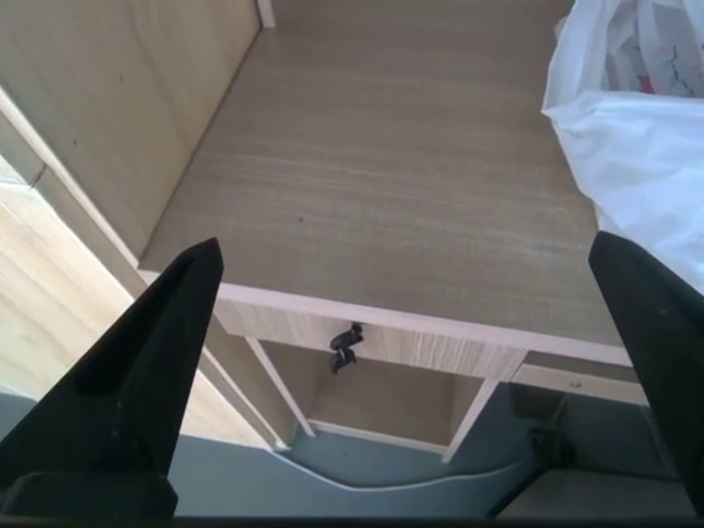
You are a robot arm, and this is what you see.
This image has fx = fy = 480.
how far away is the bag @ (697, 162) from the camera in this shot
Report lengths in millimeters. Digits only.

269

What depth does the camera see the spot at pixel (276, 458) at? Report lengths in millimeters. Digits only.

911

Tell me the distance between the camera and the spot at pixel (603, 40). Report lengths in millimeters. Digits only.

350

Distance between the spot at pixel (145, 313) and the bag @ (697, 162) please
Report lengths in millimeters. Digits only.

300

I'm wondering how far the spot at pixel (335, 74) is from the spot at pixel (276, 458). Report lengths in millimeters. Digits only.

718

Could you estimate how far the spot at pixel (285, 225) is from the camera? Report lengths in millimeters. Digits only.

377

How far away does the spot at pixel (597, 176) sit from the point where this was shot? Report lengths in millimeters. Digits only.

311

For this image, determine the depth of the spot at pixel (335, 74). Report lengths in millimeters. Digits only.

477

